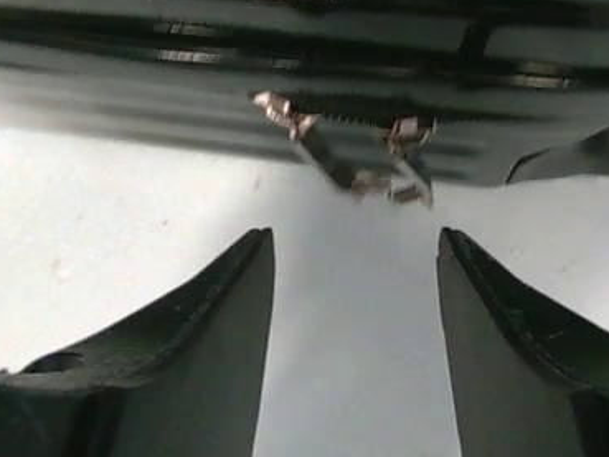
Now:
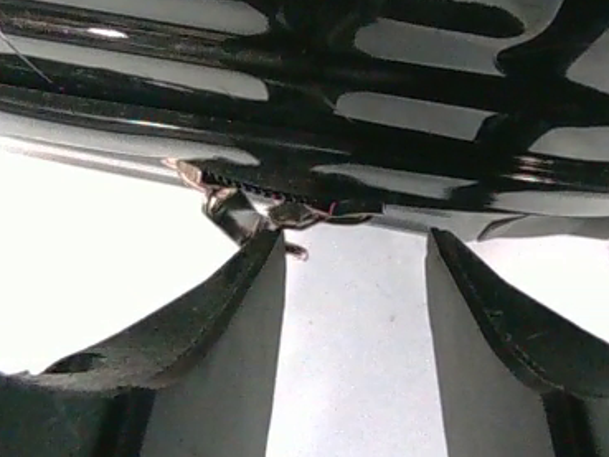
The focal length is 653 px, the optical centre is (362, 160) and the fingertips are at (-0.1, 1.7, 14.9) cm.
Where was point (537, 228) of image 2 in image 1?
[561, 165]
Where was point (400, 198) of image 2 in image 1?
[448, 117]
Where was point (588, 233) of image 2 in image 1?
[605, 170]
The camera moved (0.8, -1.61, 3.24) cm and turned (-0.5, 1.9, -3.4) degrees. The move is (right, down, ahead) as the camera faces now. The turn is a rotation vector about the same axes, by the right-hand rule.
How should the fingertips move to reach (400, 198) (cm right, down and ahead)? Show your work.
In image 1: (448, 117)
Lens distortion: small
With the camera's turn undone = (448, 117) rotated by (0.5, -1.9, 3.4) degrees = (429, 116)
Shift in y = 116 − 198 = -82 px
Pixels from centre = 116 − 160 = -44 px
Depth = (focal length × move down − pixels from centre × move ahead) ÷ shift = (653 × (-1.61) − (-44) × 3.24) ÷ (-82) = (-1051.33 − (-142.56)) ÷ (-82) = -908.77 ÷ (-82) = 11.1 cm
Right of the camera = (x − centre x) × depth ÷ focal length = (400 − 362) × 11.1 ÷ 653 = 0.6 cm
Down from the camera = (y − centre y) × depth ÷ focal length = (198 − 160) × 11.1 ÷ 653 = 0.6 cm
From the fingertips = (right, down, depth) − fingertips = (0.6, 0.6, 11.1) − (-0.1, 1.7, 14.9) = (0.7, -1.1, -3.8) cm
Between the fingers? no
